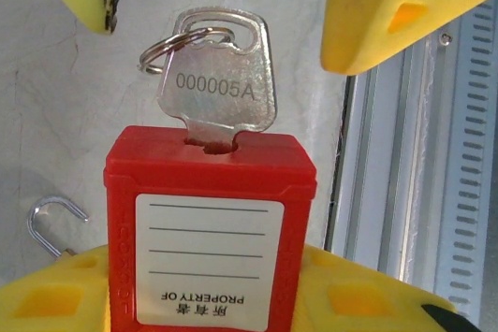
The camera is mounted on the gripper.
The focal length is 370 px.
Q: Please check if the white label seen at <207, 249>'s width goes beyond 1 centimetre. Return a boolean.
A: True
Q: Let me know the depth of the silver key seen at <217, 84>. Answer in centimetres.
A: I'd say 8 centimetres.
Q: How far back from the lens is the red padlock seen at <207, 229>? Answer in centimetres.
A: About 7 centimetres from the camera.
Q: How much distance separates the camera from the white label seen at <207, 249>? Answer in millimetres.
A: I'd say 69 millimetres.
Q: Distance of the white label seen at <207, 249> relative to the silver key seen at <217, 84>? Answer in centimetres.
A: I'd say 3 centimetres.
